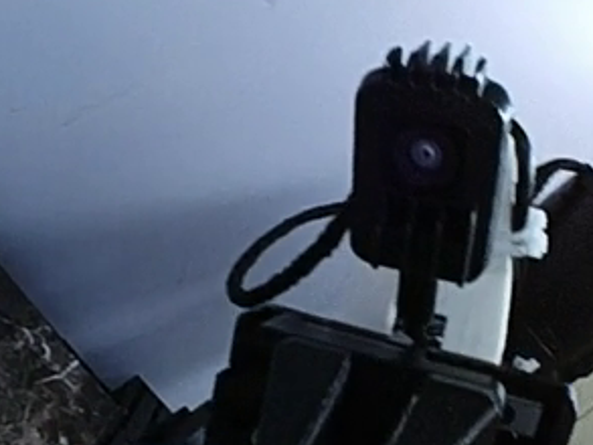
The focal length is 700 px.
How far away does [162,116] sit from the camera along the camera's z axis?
0.714 meters

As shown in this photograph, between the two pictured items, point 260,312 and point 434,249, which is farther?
point 260,312

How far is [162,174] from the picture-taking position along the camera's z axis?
0.727 m

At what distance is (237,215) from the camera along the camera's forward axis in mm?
733

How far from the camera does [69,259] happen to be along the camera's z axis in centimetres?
75.0

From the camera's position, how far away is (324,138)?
0.714 m

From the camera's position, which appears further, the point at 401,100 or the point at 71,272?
the point at 71,272

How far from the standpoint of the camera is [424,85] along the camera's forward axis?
0.505ft

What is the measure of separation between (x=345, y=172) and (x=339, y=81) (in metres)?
0.094

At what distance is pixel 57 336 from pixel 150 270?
0.126m

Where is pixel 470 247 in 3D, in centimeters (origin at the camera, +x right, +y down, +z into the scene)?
(4.3, 0.6, 16.7)

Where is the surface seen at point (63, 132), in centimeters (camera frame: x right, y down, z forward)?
(-25.1, -9.8, 72.0)

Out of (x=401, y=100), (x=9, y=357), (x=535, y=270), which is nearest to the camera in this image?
(x=401, y=100)

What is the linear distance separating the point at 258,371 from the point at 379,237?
51mm

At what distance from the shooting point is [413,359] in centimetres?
18.0

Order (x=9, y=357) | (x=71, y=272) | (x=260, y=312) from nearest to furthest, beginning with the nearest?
(x=260, y=312)
(x=9, y=357)
(x=71, y=272)

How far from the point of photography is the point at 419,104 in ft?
0.512

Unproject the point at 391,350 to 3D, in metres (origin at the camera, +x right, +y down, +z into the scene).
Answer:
(0.026, 0.034, 0.183)

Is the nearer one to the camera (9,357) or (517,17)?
(9,357)

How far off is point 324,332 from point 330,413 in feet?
0.115

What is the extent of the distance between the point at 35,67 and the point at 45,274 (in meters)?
0.235

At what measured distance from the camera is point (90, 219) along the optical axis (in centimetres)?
74.0

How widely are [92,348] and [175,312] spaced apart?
0.367ft
